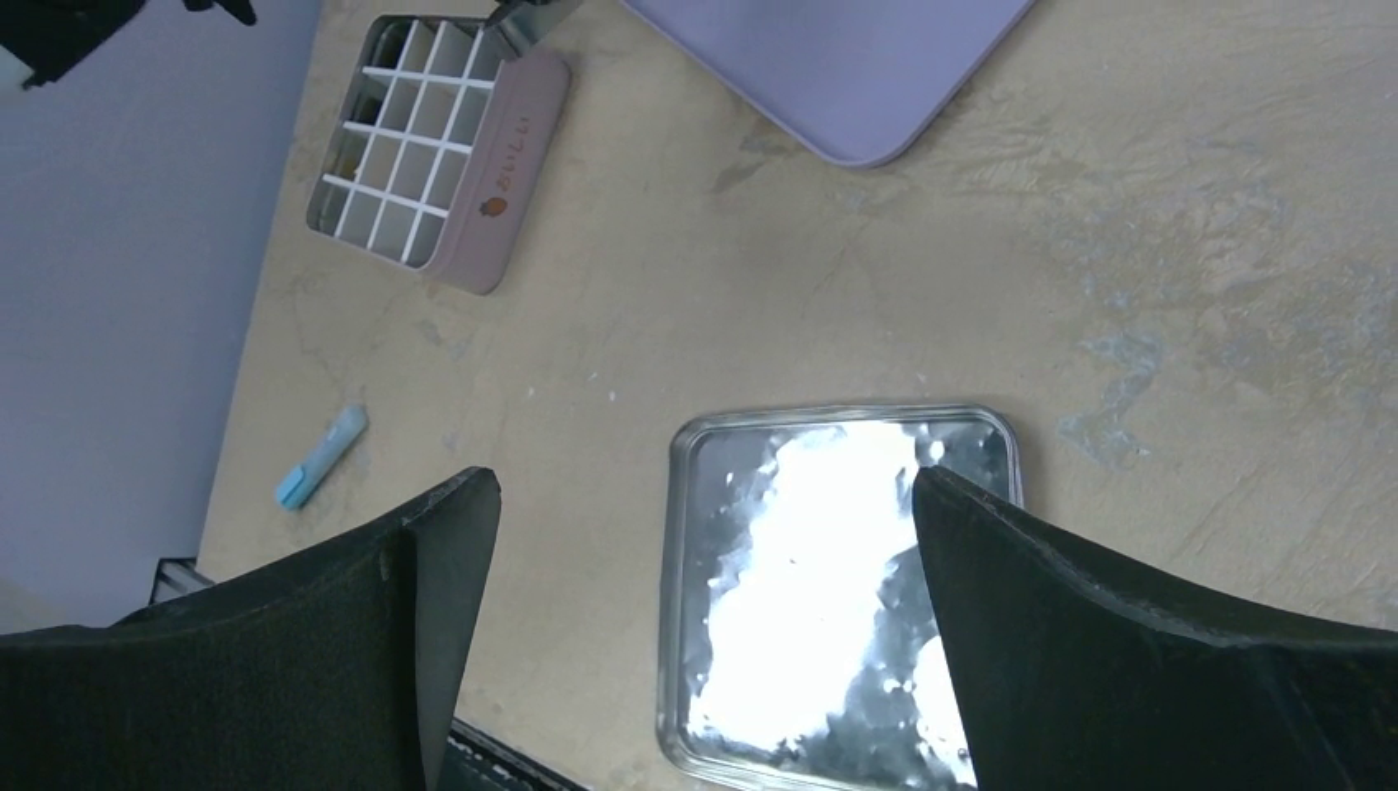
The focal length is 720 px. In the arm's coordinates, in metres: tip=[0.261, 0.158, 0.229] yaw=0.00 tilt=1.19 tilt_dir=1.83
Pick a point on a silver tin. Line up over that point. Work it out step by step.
Silver tin: pixel (808, 701)
Going straight down, the gripper lands at: (964, 525)
Gap right in the picture: about -0.080 m
Gap up in the picture: about -0.083 m
Picture right, in the arm's axes = (cos(yaw), sin(yaw)) = (cos(0.00), sin(0.00)) = (1.000, 0.000)
Picture up, in the arm's axes = (-sin(yaw), cos(yaw)) = (0.000, 1.000)
Move = gap right * picture right + gap up * picture up = -0.080 * (1.000, 0.000) + (-0.083) * (0.000, 1.000) = (-0.080, -0.083) m
Goal = tip + move = (0.261, 0.158) + (-0.080, -0.083) = (0.181, 0.075) m
Length of the move = sqrt((-0.080)^2 + (-0.083)^2) = 0.115 m
Lined up already (within 0.02 m)? 0.115 >= 0.02, so no
